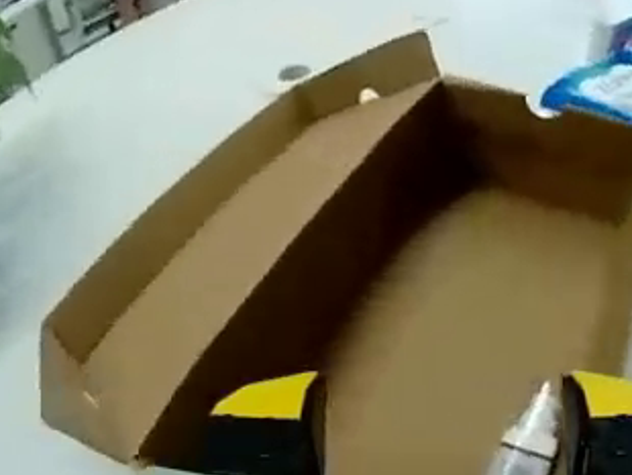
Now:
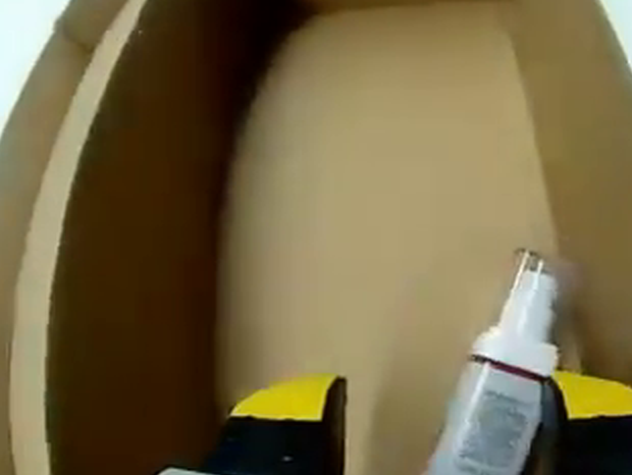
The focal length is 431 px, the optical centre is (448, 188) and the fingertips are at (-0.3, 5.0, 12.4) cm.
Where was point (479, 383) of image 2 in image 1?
[507, 461]
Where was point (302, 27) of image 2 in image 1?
[472, 189]
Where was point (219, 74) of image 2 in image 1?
[401, 197]
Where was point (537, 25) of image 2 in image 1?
[622, 265]
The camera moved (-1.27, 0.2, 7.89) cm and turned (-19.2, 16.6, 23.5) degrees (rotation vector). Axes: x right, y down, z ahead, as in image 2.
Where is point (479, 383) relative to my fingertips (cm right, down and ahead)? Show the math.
Same point in image 1: (507, 461)
Lens distortion: too large to triangulate
Estimated depth: about 12.3 cm
Right of the camera: about 0.9 cm
Down from the camera: about 6.0 cm
From the fingertips = (right, down, depth) - fingertips = (0.9, 6.0, 12.3) - (-0.3, 5.0, 12.4) = (1.2, 1.0, -0.1) cm
If I closed now, would that point be between the fingertips? yes
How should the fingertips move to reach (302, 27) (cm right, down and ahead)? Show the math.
Same point in image 1: (472, 189)
Lens distortion: too large to triangulate
Estimated depth: about 22.8 cm
Right of the camera: about -8.5 cm
Down from the camera: about -9.4 cm
From the fingertips = (right, down, depth) - fingertips = (-8.5, -9.4, 22.8) - (-0.3, 5.0, 12.4) = (-8.2, -14.4, 10.4) cm
If I closed now, would that point be between the fingertips? no
